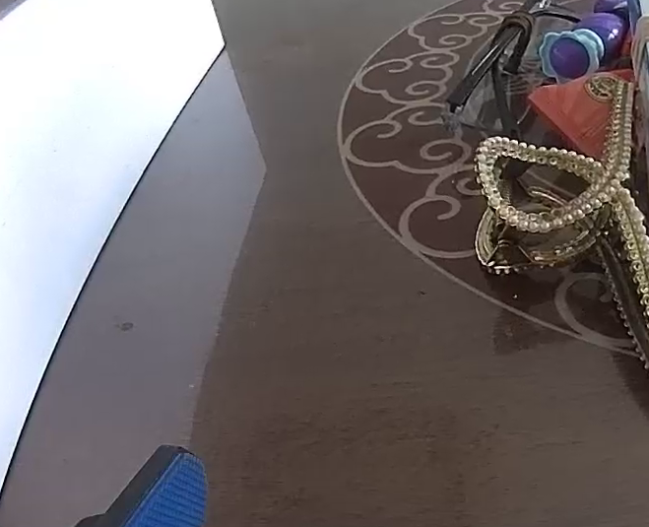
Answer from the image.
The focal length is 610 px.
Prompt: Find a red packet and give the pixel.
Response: (576, 102)

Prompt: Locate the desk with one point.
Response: (374, 432)

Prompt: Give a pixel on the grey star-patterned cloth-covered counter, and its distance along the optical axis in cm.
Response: No grey star-patterned cloth-covered counter in view

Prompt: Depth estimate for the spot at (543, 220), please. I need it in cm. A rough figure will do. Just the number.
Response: 15

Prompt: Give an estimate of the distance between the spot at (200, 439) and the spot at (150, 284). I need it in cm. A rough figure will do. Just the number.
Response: 7

